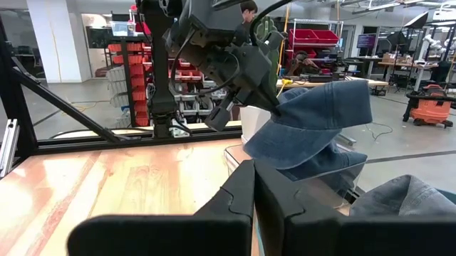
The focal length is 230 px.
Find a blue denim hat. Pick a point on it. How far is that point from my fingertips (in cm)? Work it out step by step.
Where the fingertips would meet: at (251, 168), depth ≈ 10.9 cm
Blue denim hat: at (326, 109), depth ≈ 35.3 cm
Forward = object depth − fingertip depth = 35.3 − 10.9 = 24.4 cm
Right of the fingertips ≈ 14.0 cm
Down from the fingertips ≈ -5.0 cm
Distance = √(forward² + right² + down²) = √(24.4² + 14.0² + (-5.0)²) = 28.6 cm
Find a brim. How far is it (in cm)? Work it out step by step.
Pixel: (283, 145)
Edge pixels: (288, 168), (294, 127)
Span in pixels = √((294 − 288)² + (168 − 127)²) = 41 px
Physical span ≈ 6.7 cm
Distance = focal length × physical span / span in pixels = 230 × 6.7 / 41 = 37.6 cm
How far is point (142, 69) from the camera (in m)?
2.360
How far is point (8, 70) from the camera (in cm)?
55.0
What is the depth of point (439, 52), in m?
4.577
